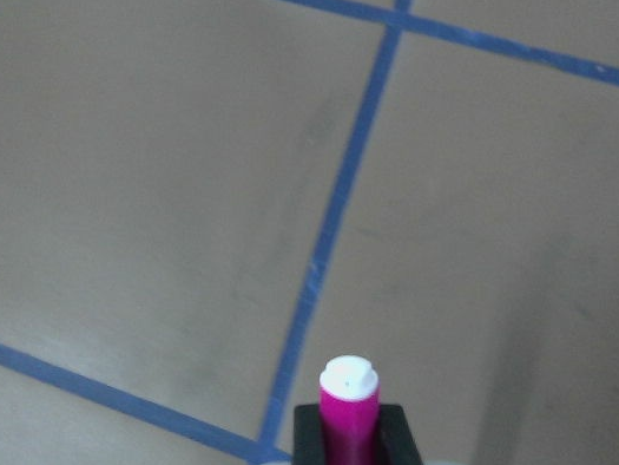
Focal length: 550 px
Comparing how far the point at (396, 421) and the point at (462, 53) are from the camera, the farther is the point at (462, 53).
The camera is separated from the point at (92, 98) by 0.314 m.
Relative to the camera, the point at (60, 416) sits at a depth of 0.277 m.
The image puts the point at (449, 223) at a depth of 0.282 m.
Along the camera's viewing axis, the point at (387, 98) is 0.299 m out.
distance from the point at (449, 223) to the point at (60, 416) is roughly 0.222 m
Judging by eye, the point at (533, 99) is 0.292 m from the camera.
